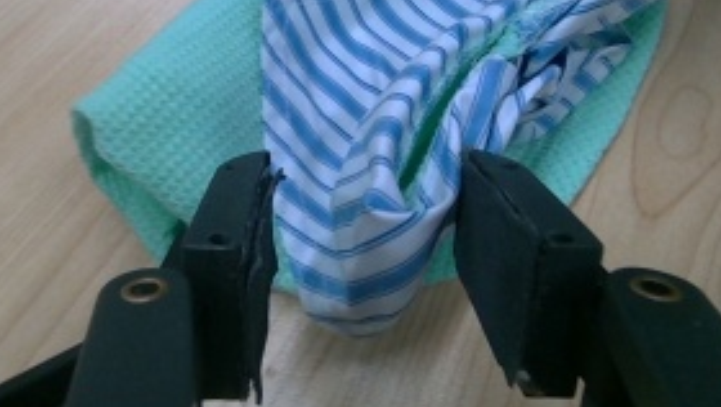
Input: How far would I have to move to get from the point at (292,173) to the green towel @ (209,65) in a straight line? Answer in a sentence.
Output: The green towel @ (209,65) lies at a distance from the point at (292,173) of about 40mm.
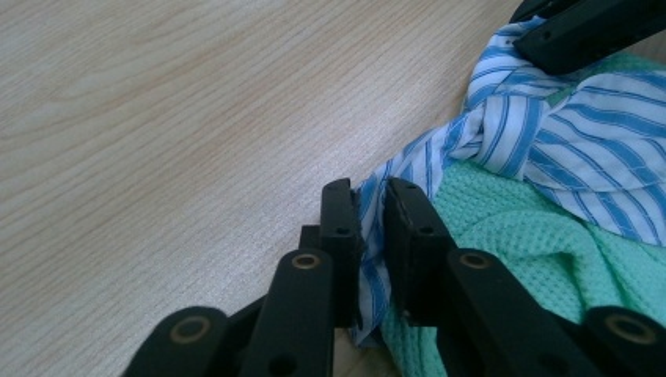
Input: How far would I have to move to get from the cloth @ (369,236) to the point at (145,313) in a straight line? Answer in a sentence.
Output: The point at (145,313) lies at a distance from the cloth @ (369,236) of about 70mm.
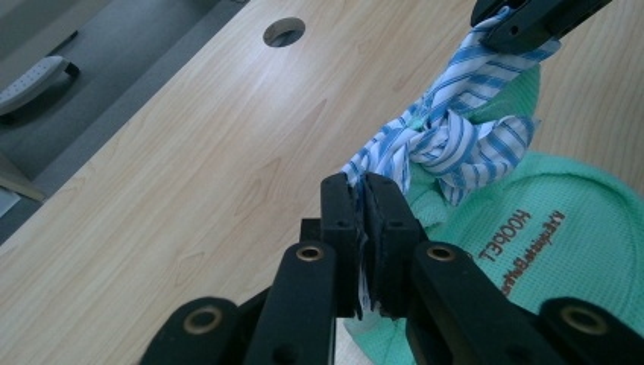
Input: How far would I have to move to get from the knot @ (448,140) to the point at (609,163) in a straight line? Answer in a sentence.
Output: The point at (609,163) lies at a distance from the knot @ (448,140) of about 182mm.
